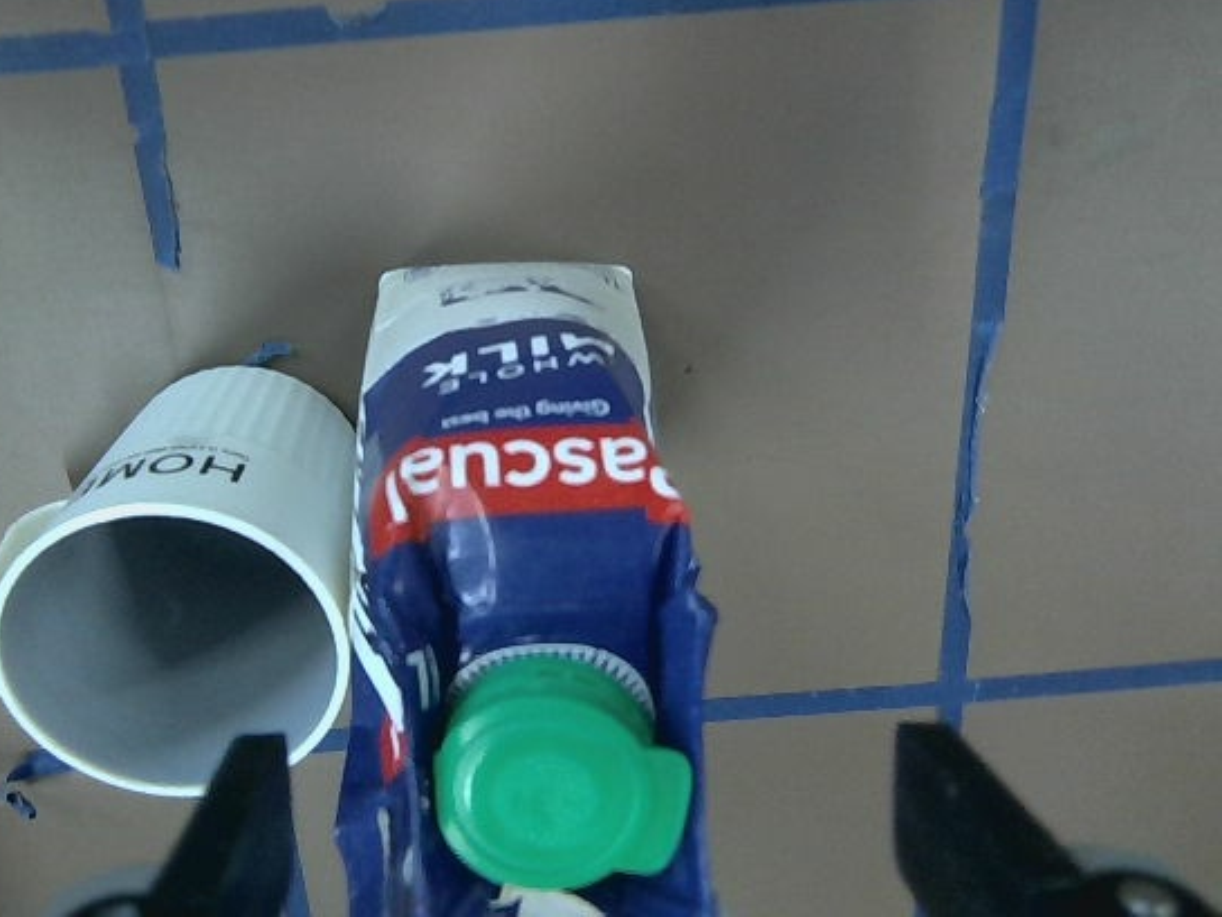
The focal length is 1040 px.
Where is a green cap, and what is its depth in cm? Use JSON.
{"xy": [557, 792], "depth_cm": 13.7}
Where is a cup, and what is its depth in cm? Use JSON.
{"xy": [153, 619], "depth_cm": 30.4}
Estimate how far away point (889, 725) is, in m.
0.372
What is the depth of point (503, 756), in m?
0.136
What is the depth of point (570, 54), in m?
0.287
